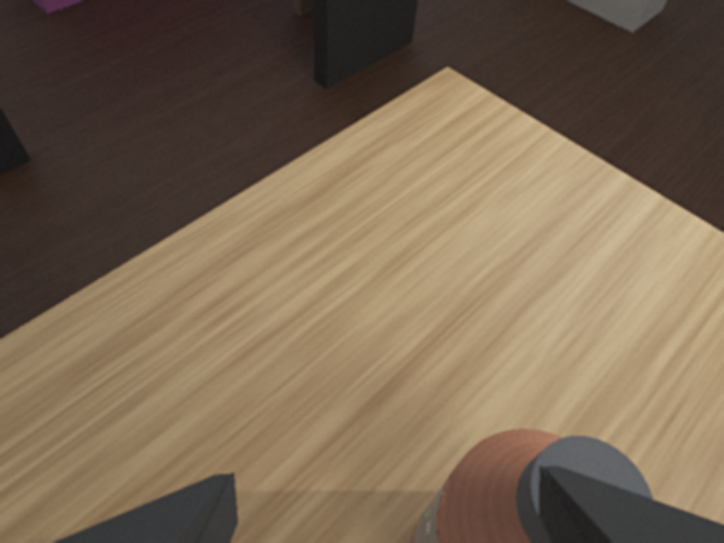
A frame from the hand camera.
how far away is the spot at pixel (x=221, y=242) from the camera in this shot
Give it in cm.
around 32.1cm
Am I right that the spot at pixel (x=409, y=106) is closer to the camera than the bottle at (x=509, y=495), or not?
no
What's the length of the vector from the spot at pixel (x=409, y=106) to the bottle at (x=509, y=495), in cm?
around 31.5cm
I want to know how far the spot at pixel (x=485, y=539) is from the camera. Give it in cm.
around 14.8cm
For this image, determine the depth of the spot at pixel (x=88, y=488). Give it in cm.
around 23.9cm
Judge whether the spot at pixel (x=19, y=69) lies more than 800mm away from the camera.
yes
